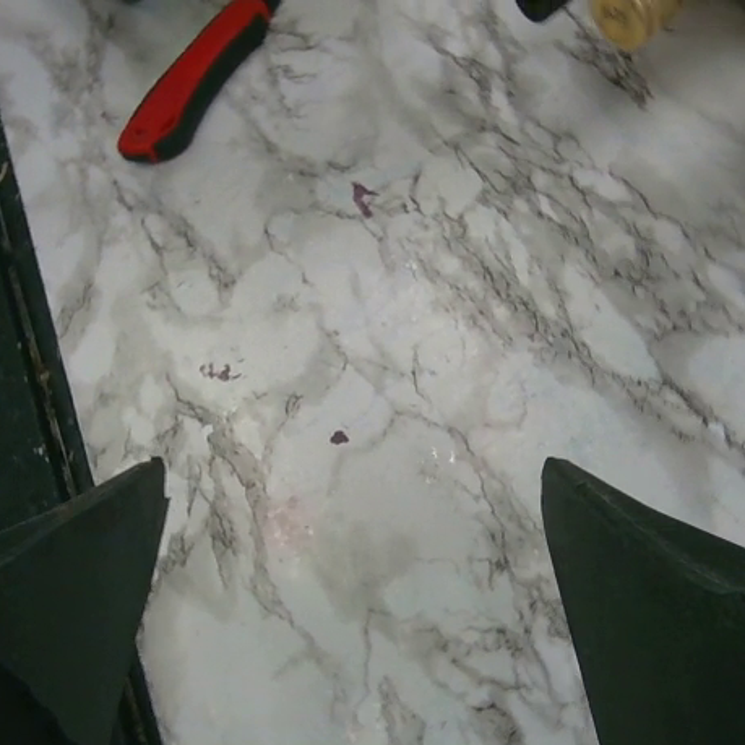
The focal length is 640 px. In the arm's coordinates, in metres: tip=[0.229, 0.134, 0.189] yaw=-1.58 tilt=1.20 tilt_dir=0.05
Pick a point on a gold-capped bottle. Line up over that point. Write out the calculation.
Gold-capped bottle: pixel (622, 31)
Where the gripper would land: (426, 548)
Error right in the image ~ 0.091 m
Error up in the image ~ 0.170 m
Image right, in the arm's axes = (cos(yaw), sin(yaw)) = (cos(-1.58), sin(-1.58)) = (-0.009, -1.000)
Image up, in the arm's axes = (-sin(yaw), cos(yaw)) = (1.000, -0.009)
Move = error right * image right + error up * image up = 0.091 * (-0.009, -1.000) + 0.170 * (1.000, -0.009) = (0.169, -0.093) m
Goal = tip + move = (0.229, 0.134) + (0.169, -0.093) = (0.398, 0.041) m
Distance to move = sqrt(0.169**2 + (-0.093)**2) = 0.193 m
Lined up to begin with (within 0.02 m)? 0.193 >= 0.02, so no
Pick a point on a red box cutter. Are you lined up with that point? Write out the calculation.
Red box cutter: pixel (161, 129)
Where the gripper would land: (426, 548)
Error right in the image ~ -0.156 m
Error up in the image ~ 0.261 m
Image right, in the arm's axes = (cos(yaw), sin(yaw)) = (cos(-1.58), sin(-1.58)) = (-0.009, -1.000)
Image up, in the arm's axes = (-sin(yaw), cos(yaw)) = (1.000, -0.009)
Move = error right * image right + error up * image up = -0.156 * (-0.009, -1.000) + 0.261 * (1.000, -0.009) = (0.262, 0.154) m
Goal = tip + move = (0.229, 0.134) + (0.262, 0.154) = (0.491, 0.288) m
Distance to move = sqrt(0.262**2 + 0.154**2) = 0.304 m
Lined up (within 0.02 m)? 0.304 >= 0.02, so no
